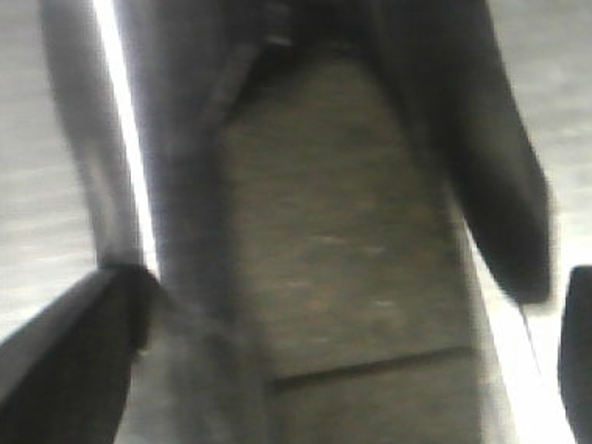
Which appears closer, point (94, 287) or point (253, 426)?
point (94, 287)

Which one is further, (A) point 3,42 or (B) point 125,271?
(B) point 125,271

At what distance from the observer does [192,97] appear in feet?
0.381

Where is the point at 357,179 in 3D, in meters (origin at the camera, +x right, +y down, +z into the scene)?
(0.010, -0.007, 0.120)

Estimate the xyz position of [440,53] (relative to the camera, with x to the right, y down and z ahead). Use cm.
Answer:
(2.2, -2.5, 11.4)

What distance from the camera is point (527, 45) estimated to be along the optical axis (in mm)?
114

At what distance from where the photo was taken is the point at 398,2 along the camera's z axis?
10.9 centimetres

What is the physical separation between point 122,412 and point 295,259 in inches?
1.33

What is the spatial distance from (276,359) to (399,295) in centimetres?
2.3

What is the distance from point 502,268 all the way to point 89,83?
7.2 centimetres

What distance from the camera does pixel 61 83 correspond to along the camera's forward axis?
11.3 centimetres

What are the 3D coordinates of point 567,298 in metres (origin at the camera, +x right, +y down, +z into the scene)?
(0.042, 0.012, 0.119)

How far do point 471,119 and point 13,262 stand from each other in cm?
7.6

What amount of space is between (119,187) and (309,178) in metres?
0.030

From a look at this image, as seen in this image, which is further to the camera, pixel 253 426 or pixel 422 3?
pixel 253 426

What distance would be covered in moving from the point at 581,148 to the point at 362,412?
0.056m

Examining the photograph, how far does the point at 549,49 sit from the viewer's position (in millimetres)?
114

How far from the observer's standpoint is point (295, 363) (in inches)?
5.11

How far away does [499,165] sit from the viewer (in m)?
0.122

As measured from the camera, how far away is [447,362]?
0.131 meters

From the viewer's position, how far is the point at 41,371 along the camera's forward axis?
9.2 cm
